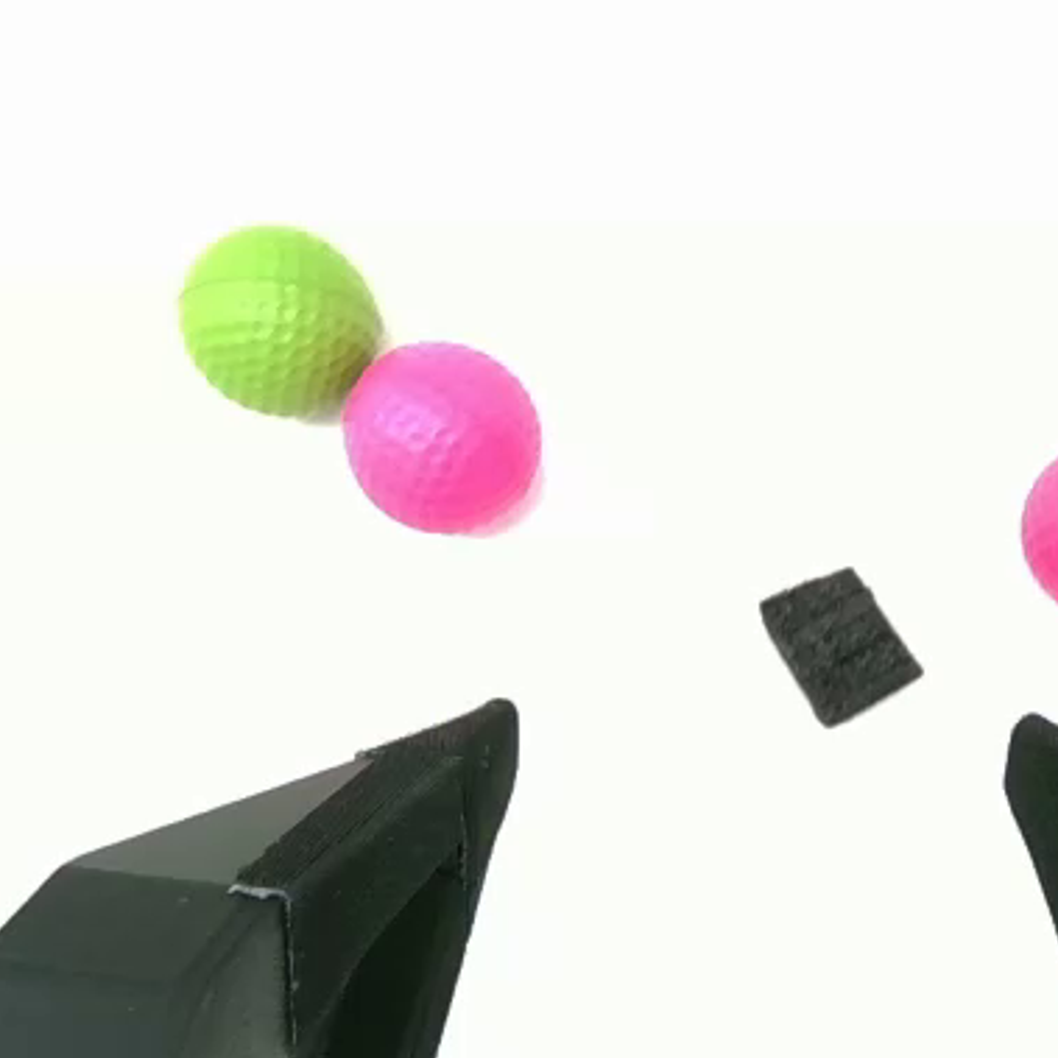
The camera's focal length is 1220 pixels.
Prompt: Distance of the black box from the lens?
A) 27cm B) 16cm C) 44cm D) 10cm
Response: A

